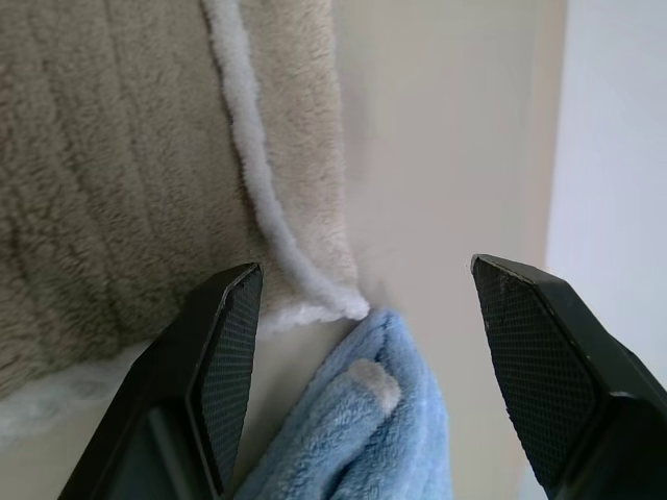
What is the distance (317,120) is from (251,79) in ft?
0.073

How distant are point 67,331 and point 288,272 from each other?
53 mm

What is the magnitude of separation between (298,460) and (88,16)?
0.101 metres

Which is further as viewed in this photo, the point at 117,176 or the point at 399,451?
the point at 399,451

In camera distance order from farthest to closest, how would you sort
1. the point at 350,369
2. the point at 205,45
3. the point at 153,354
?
the point at 350,369 → the point at 205,45 → the point at 153,354

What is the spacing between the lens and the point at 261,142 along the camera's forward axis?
0.096 metres

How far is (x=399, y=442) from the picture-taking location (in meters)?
0.114

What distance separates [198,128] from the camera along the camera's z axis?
8.6 centimetres

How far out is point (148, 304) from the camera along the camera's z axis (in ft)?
0.265

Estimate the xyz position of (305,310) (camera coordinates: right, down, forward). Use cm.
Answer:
(-0.6, 1.8, 11.7)

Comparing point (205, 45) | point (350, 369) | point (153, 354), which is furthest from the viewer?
point (350, 369)

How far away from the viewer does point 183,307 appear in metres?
0.071

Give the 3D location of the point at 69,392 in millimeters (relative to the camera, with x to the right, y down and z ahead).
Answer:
(-45, 25, 71)

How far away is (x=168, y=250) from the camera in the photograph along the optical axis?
8.3 cm

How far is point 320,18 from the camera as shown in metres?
0.107

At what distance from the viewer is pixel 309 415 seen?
0.111 m

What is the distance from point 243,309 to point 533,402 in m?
0.055

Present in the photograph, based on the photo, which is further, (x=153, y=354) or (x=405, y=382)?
(x=405, y=382)

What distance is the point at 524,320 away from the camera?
7.5 cm

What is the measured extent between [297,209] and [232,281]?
3.4cm

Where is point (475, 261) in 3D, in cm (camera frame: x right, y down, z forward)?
(3.6, 0.3, 10.2)

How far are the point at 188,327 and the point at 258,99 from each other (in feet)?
0.183

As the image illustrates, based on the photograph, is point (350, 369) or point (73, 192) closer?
point (73, 192)
